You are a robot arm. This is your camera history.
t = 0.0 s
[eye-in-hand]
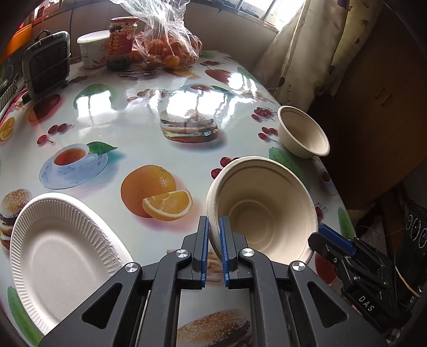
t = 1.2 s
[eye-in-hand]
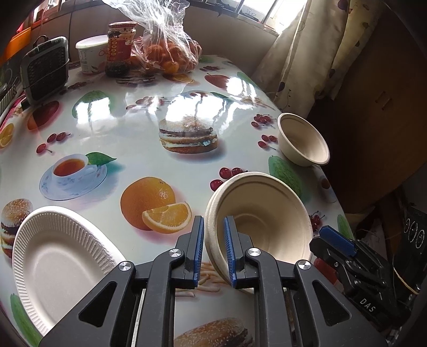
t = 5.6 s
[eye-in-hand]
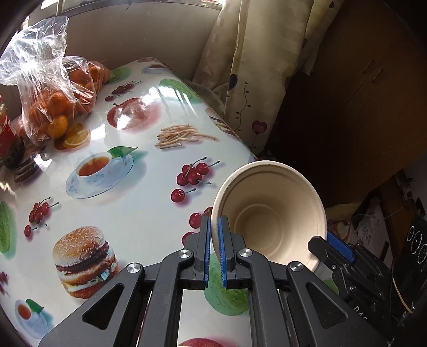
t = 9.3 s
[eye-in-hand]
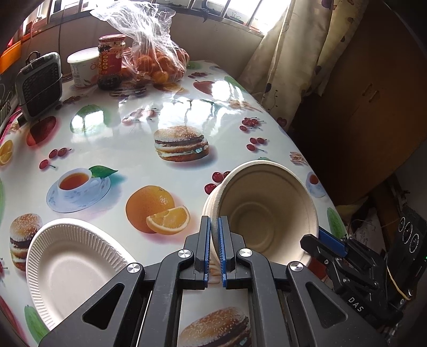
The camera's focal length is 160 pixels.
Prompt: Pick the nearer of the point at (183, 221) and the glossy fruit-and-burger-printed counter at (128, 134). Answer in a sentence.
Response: Of the point at (183, 221) and the glossy fruit-and-burger-printed counter at (128, 134), the shallower in depth is the point at (183, 221).

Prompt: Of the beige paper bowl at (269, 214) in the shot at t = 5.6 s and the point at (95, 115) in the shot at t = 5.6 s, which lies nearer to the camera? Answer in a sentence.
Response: Out of the beige paper bowl at (269, 214) in the shot at t = 5.6 s and the point at (95, 115) in the shot at t = 5.6 s, closest to the camera is the beige paper bowl at (269, 214) in the shot at t = 5.6 s.

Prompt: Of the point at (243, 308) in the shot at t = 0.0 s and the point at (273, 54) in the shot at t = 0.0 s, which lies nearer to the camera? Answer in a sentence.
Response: Between the point at (243, 308) in the shot at t = 0.0 s and the point at (273, 54) in the shot at t = 0.0 s, the one that comes first in depth is the point at (243, 308) in the shot at t = 0.0 s.

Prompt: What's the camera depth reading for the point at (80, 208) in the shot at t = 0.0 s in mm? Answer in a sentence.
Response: In camera coordinates, the point at (80, 208) in the shot at t = 0.0 s has a depth of 104 millimeters.

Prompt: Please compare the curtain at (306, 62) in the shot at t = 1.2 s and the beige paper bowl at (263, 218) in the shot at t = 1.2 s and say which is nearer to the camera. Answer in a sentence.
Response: Between the curtain at (306, 62) in the shot at t = 1.2 s and the beige paper bowl at (263, 218) in the shot at t = 1.2 s, the one more in the foreground is the beige paper bowl.

